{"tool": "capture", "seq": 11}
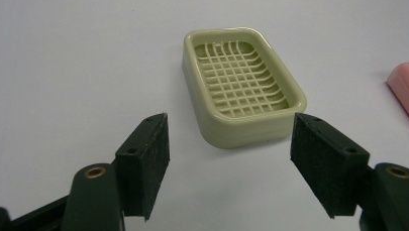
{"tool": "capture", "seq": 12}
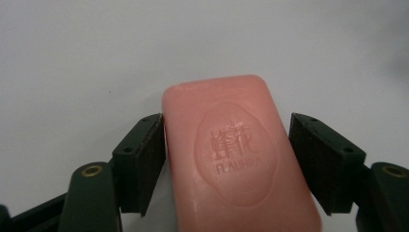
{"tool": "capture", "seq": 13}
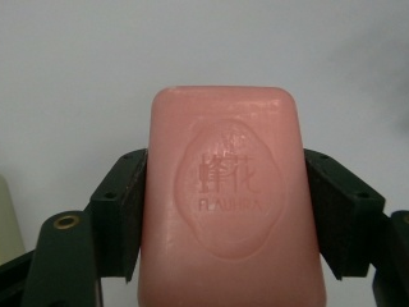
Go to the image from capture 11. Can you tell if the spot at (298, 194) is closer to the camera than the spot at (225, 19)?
Yes.
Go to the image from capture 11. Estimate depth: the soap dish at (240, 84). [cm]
20.1 cm.
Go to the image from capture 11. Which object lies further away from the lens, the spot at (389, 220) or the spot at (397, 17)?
The spot at (397, 17).
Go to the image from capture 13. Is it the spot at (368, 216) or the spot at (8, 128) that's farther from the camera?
The spot at (8, 128).
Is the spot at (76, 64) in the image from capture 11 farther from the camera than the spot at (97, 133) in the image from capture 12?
Yes.
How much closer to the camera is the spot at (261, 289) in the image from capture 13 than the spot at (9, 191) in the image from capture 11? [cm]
7.4 cm.
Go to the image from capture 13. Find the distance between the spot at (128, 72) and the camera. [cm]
24.3 cm.
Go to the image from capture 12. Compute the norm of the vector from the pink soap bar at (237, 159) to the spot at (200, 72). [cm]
7.1 cm.
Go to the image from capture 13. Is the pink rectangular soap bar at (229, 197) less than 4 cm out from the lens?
No.
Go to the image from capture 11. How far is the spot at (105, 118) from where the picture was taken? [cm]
18.7 cm.
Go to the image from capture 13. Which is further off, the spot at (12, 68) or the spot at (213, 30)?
The spot at (213, 30).
